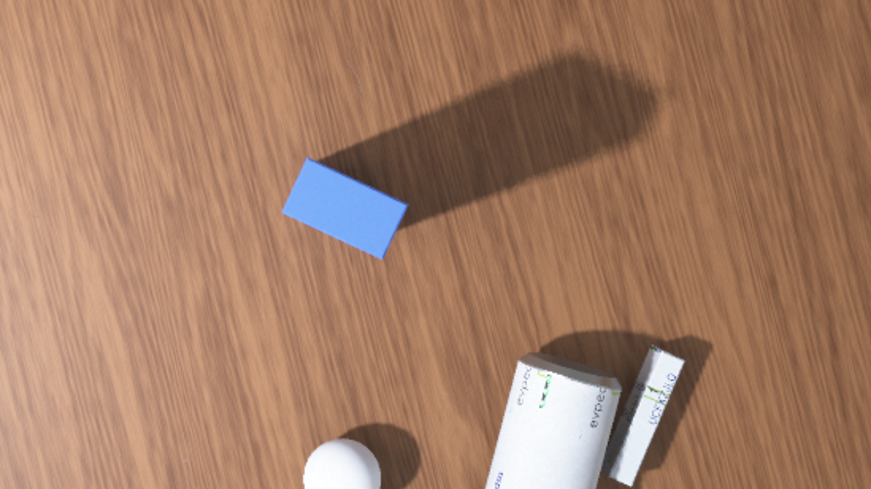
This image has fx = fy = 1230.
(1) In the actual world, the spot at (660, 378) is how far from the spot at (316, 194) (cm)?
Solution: 23.9 cm
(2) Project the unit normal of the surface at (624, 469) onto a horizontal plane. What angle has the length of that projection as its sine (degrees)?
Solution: 1 deg
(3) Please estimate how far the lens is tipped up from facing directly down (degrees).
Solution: 6 deg
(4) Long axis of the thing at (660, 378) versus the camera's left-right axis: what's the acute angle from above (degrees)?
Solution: 67 deg
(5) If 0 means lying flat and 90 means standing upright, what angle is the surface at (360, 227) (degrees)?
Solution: 0 deg
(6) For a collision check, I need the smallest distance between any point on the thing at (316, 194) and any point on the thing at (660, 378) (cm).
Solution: 15.8 cm
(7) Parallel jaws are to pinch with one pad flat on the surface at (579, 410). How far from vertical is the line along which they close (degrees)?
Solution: 8 deg
